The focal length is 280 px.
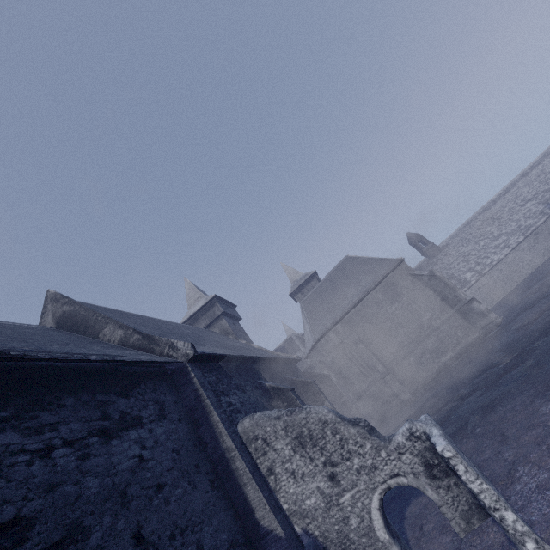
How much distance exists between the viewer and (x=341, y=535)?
6383 millimetres

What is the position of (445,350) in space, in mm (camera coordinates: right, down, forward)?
(12203, 5379, 19672)

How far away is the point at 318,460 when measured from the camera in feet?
22.7

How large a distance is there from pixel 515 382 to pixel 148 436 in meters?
11.9

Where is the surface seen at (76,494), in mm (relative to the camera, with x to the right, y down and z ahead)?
(-3075, 3393, 4250)

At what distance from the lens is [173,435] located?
675 cm

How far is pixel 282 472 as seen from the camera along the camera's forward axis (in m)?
7.16

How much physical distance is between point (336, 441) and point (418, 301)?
1721 centimetres

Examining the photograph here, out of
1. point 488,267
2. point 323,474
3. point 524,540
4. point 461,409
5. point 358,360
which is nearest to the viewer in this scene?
point 524,540

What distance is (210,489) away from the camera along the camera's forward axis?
6512 millimetres

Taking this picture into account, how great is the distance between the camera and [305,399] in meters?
14.9

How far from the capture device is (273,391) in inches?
446

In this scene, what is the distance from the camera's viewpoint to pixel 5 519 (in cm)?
346

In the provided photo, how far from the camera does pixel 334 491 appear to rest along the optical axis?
261 inches

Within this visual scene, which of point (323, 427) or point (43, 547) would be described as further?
point (323, 427)

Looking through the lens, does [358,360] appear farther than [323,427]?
Yes

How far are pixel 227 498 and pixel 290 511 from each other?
162 cm

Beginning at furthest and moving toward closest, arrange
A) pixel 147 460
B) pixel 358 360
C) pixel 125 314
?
1. pixel 358 360
2. pixel 125 314
3. pixel 147 460

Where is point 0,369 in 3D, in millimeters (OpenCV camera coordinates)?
(-4676, 1617, 4684)

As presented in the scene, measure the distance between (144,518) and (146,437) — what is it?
1524mm

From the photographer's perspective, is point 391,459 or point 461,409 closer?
point 391,459

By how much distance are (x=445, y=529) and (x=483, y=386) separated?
7.61 metres

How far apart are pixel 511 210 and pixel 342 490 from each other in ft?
133
